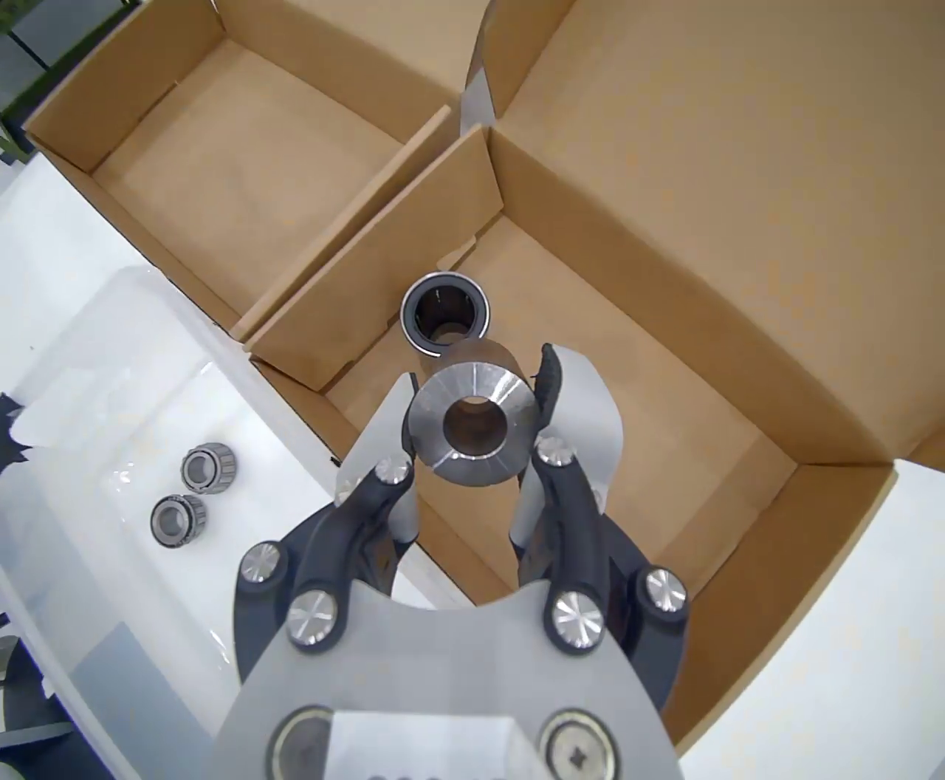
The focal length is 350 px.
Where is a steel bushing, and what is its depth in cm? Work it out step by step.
Location: (208, 470)
Edges: (181, 468), (236, 468)
Apparent size = 236 − 181 = 55 px
Physical size ≈ 3.9 cm
Distance from the camera = focal length × physical size / apparent size = 350 × 3.9 / 55 = 24.8 cm
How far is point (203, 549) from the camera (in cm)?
25.4
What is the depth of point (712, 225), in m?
0.179
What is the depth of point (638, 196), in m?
0.191
